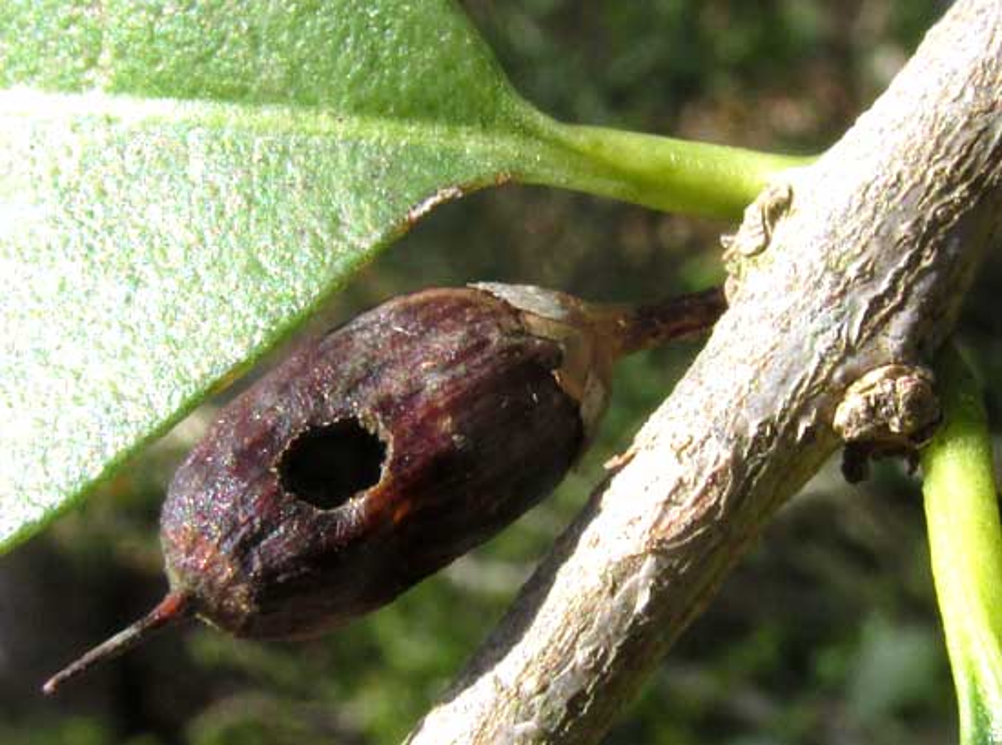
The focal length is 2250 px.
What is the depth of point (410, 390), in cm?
6.3
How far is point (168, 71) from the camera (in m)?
0.067
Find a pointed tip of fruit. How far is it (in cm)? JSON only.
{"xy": [124, 638], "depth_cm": 6.3}
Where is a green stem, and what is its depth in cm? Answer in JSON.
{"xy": [656, 168], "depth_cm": 6.7}
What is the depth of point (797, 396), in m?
0.062
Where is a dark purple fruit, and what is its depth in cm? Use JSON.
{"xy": [390, 454], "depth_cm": 6.2}
